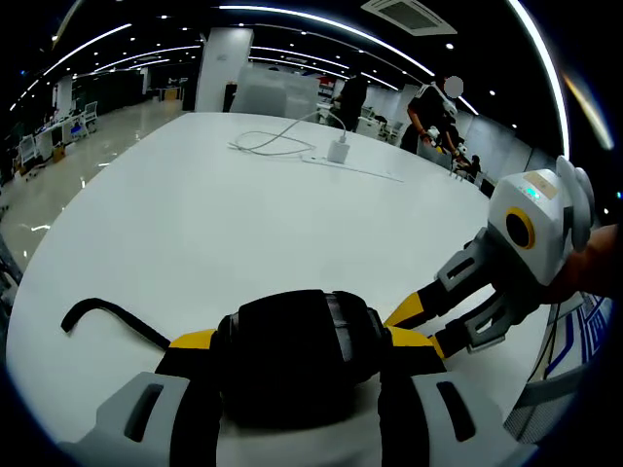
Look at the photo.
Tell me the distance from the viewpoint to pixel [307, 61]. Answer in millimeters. That's 4455 millimeters.
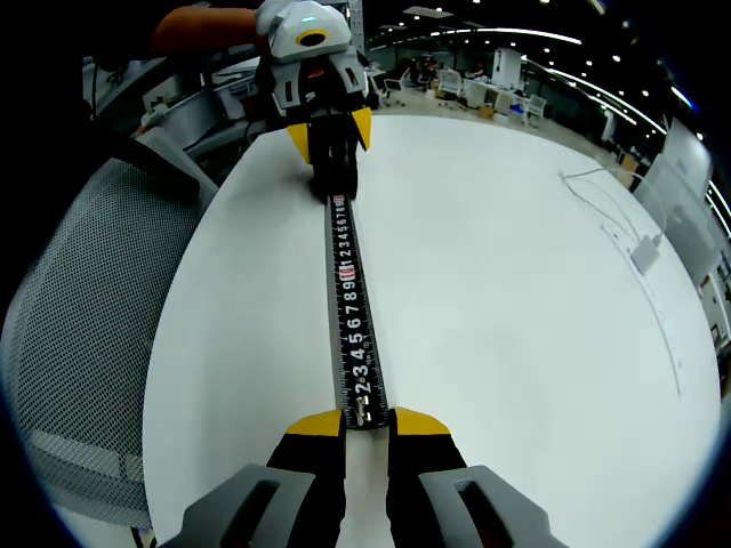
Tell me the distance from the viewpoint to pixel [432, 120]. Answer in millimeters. That's 389 millimeters.
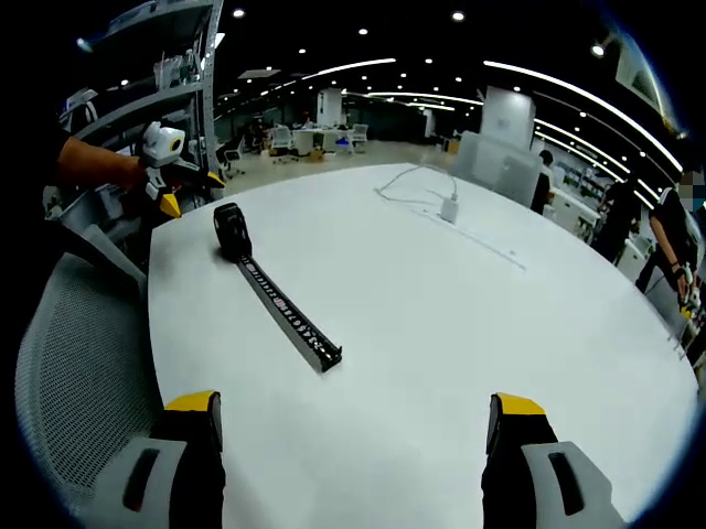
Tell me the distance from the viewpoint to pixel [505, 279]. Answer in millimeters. That's 319 millimeters.
